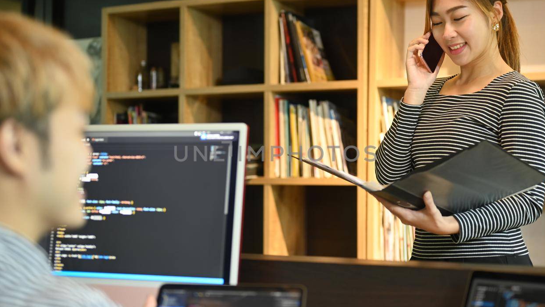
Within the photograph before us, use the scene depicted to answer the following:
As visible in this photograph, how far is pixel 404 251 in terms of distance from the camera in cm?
284

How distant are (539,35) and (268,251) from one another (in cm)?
149

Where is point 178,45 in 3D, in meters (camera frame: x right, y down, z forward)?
(-0.49, -0.56, 3.50)

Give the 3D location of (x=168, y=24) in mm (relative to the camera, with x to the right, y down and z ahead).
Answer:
(-559, -697, 3612)

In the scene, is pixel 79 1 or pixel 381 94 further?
pixel 79 1

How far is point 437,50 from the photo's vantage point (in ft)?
6.07

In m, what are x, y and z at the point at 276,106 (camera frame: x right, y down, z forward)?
(0.02, -0.21, 3.01)

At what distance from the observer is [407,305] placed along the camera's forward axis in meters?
1.09

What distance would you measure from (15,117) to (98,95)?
10.3ft

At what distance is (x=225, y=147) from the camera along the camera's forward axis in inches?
46.8

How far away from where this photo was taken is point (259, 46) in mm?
3420

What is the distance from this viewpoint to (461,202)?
1371mm

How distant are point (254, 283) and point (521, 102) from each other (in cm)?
75

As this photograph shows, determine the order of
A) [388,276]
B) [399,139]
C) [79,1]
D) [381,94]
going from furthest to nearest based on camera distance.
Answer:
1. [79,1]
2. [381,94]
3. [399,139]
4. [388,276]

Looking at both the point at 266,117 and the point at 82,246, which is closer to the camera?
the point at 82,246

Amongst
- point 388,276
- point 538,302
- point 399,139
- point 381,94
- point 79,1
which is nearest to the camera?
point 538,302

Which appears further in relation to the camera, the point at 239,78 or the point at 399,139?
the point at 239,78

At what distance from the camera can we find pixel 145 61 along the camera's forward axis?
353cm

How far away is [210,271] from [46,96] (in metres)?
0.60

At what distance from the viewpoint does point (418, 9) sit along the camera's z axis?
3.05 metres

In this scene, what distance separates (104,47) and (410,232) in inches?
69.0

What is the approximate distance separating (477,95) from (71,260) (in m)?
1.00

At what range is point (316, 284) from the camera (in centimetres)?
115
